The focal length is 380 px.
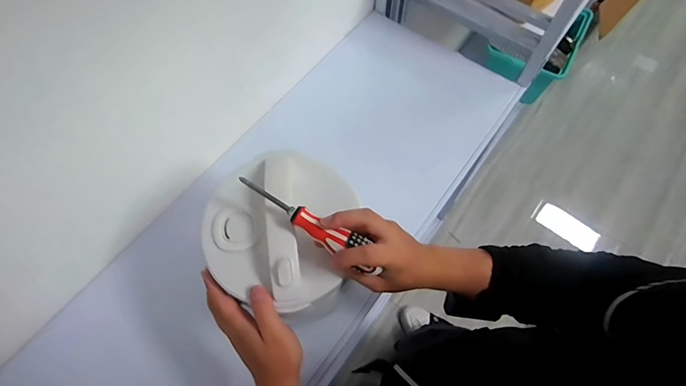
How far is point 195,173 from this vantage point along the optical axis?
2.947 ft

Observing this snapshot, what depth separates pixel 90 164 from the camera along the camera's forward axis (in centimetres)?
74.1

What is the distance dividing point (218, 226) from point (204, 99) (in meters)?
0.496

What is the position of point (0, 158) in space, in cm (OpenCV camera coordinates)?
(-57.7, -5.7, 64.3)

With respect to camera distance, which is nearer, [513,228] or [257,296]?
[257,296]

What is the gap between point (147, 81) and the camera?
2.624 feet

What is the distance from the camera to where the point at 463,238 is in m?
1.710

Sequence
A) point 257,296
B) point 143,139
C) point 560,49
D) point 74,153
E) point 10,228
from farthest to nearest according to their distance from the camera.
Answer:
point 560,49 > point 143,139 > point 74,153 > point 10,228 > point 257,296

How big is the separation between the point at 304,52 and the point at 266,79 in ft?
0.364

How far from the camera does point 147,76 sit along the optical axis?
0.795m

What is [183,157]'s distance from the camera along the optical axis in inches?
34.48

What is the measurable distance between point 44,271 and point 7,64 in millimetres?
358

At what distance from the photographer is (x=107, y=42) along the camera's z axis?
0.741 meters

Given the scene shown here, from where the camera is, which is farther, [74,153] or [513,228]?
[513,228]

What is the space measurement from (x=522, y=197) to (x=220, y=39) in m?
1.547

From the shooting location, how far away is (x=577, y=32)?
5.302ft

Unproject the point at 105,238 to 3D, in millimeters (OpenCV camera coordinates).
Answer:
(-471, 90, 757)

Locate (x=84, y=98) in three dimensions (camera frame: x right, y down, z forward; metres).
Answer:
(-0.493, -0.180, 0.729)

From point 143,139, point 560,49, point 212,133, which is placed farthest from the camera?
point 560,49

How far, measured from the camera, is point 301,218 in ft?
1.371

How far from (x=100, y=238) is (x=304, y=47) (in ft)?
1.933

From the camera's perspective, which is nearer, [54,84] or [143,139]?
[54,84]

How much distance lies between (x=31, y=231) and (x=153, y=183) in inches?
8.93
